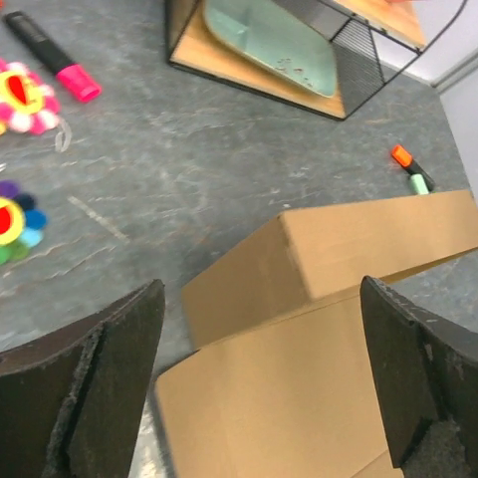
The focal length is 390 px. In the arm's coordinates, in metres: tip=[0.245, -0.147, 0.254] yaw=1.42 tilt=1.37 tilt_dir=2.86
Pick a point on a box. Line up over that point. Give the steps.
Box: at (275, 400)
Spot straight below the gripper: (114, 364)
Gap right in the picture: about 0.163 m
Gap up in the picture: about -0.024 m
Picture right, in the arm's axes = (cos(yaw), sin(yaw)) = (cos(1.42), sin(1.42)) = (0.150, 0.989)
Picture up, in the arm's axes = (-sin(yaw), cos(yaw)) = (-0.989, 0.150)
Move = gap right * picture right + gap up * picture up = 0.163 * (0.150, 0.989) + (-0.024) * (-0.989, 0.150) = (0.048, 0.158) m
Target = tip + move = (0.245, -0.147) + (0.048, 0.158) = (0.293, 0.011) m
Length of the move = sqrt(0.048^2 + 0.158^2) = 0.165 m
Lined up before moving (within 0.02 m)? 0.165 >= 0.02, so no
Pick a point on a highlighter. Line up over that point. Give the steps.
Highlighter: at (69, 74)
Spot straight below the gripper: (114, 364)
Gap right in the picture: about -0.092 m
Gap up in the picture: about 0.267 m
Picture right, in the arm's axes = (cos(yaw), sin(yaw)) = (cos(1.42), sin(1.42)) = (0.150, 0.989)
Picture up, in the arm's axes = (-sin(yaw), cos(yaw)) = (-0.989, 0.150)
Move = gap right * picture right + gap up * picture up = -0.092 * (0.150, 0.989) + 0.267 * (-0.989, 0.150) = (-0.278, -0.051) m
Target = tip + move = (0.245, -0.147) + (-0.278, -0.051) = (-0.033, -0.198) m
Length of the move = sqrt((-0.278)^2 + (-0.051)^2) = 0.283 m
Lined up before moving (within 0.02 m)? 0.283 >= 0.02, so no
